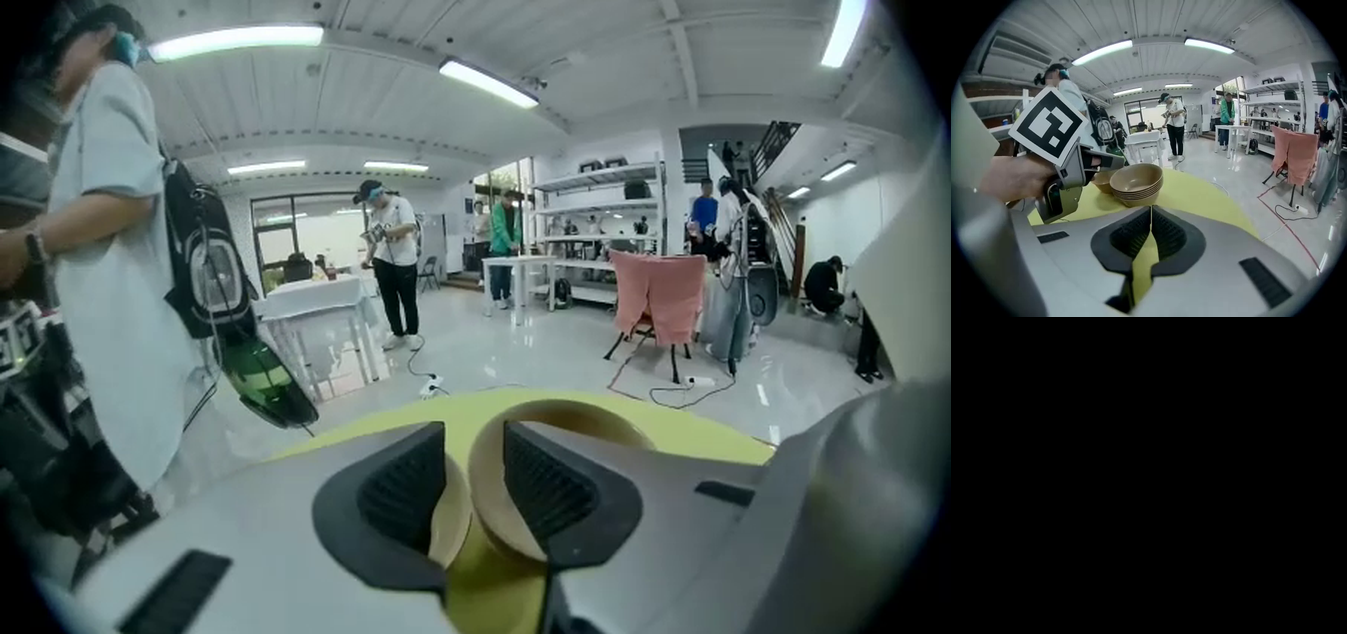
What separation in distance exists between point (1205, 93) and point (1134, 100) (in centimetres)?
427.4

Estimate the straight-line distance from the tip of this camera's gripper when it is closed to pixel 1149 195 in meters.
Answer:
0.065

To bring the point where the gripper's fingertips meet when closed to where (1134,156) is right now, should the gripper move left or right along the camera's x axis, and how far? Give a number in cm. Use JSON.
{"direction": "left", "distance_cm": 35.3}

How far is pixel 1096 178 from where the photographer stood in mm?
277

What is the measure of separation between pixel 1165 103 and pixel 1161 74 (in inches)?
95.85

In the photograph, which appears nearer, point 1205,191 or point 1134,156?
point 1205,191

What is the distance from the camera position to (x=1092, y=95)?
2899 millimetres

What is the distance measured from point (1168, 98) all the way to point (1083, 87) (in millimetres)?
3354

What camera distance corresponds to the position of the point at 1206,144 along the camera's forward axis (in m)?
3.438

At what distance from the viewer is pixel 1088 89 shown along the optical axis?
282.0 cm

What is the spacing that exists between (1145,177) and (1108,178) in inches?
5.47

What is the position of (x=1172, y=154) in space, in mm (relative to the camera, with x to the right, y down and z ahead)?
(525, -123, 2504)

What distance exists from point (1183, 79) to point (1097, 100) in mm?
3882

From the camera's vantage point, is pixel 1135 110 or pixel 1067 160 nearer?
pixel 1067 160

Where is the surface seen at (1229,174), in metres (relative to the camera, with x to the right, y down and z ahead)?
(1.373, 0.273, 1.389)

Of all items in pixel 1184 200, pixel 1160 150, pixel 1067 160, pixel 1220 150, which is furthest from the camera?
pixel 1220 150

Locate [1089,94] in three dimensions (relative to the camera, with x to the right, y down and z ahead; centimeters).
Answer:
(-235.2, -237.0, 267.8)

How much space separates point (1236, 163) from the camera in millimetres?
1687

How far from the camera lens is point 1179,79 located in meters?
3.274

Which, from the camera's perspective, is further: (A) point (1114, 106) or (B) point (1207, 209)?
(A) point (1114, 106)

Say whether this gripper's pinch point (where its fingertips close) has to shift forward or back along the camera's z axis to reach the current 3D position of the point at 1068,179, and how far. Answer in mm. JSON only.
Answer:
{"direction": "back", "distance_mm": 20}

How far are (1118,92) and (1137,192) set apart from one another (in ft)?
14.758

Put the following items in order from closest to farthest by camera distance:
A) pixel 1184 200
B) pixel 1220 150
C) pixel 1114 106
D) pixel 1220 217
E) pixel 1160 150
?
pixel 1220 217
pixel 1184 200
pixel 1160 150
pixel 1220 150
pixel 1114 106

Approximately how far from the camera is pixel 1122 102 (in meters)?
4.568

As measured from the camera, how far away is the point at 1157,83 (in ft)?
11.887

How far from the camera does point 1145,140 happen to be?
1.688m

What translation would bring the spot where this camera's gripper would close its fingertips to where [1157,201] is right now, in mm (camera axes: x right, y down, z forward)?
(18, 55, 119)
